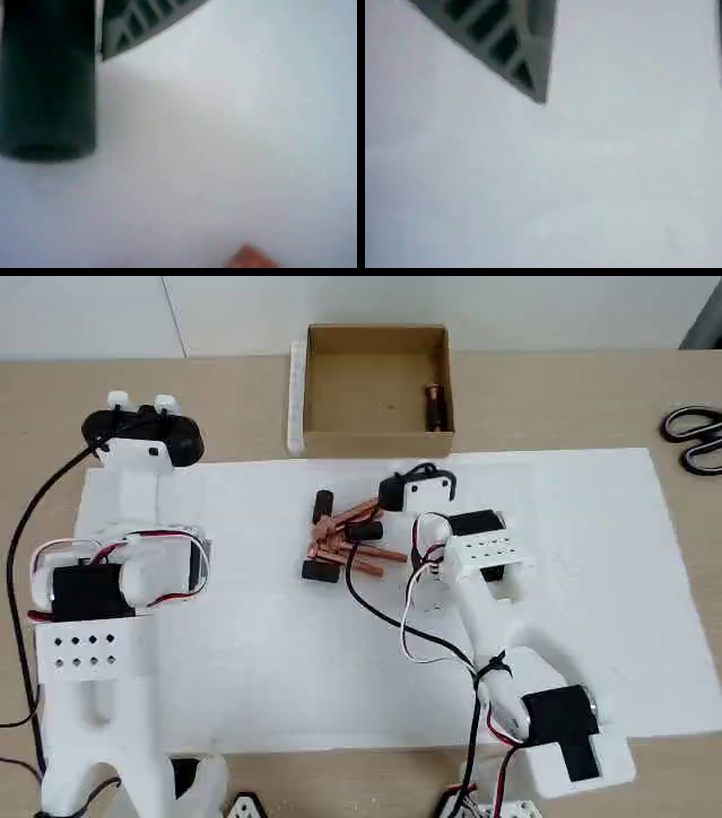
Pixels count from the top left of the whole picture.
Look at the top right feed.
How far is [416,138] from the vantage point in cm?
24.7

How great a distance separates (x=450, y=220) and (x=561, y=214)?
63mm

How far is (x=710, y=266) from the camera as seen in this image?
234 mm

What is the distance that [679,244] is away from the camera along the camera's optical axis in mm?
236

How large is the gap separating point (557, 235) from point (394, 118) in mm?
114

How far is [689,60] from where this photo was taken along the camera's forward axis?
238mm

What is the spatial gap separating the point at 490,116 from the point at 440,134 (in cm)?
3.0

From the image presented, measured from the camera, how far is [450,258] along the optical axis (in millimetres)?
244

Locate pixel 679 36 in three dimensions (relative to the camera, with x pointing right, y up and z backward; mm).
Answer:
(75, 54, -239)

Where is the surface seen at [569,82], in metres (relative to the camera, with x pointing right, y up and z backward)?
(0.015, 0.028, -0.242)

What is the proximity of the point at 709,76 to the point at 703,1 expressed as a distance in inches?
1.63

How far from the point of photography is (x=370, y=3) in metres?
0.25

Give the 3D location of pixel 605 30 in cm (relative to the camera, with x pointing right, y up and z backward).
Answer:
(3.5, 5.7, -24.1)

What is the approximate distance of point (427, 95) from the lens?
0.812 feet

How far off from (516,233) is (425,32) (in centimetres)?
12.4

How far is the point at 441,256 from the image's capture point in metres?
0.24

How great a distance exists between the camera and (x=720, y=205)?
235 mm

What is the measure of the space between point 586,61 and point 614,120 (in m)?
0.04
